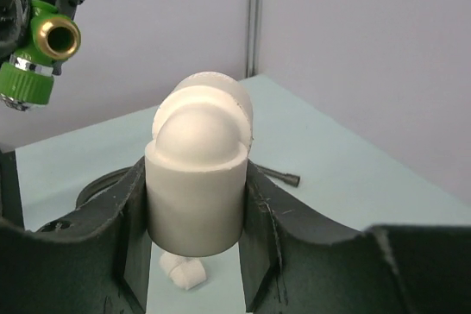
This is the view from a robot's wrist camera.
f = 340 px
The green faucet at (29, 71) and the fitting at (197, 174) are 19.7 cm apart.
The breadth of the fitting is about 3.2 cm.
At full length, the fitting measures close to 7.0 cm.
Comparing the fitting with the green faucet, the object at greater depth is the green faucet.
